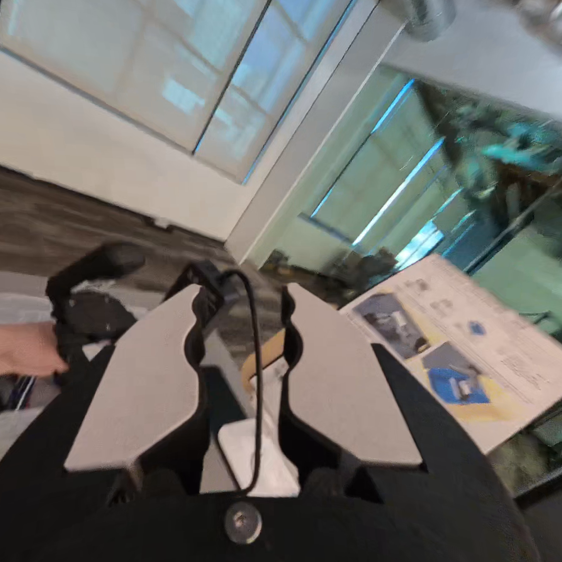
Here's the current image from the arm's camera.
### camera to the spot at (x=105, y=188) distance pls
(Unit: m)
2.69m

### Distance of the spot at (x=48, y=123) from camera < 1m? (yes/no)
no

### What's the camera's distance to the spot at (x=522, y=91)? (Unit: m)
2.54m

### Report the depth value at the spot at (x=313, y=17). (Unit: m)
3.04m

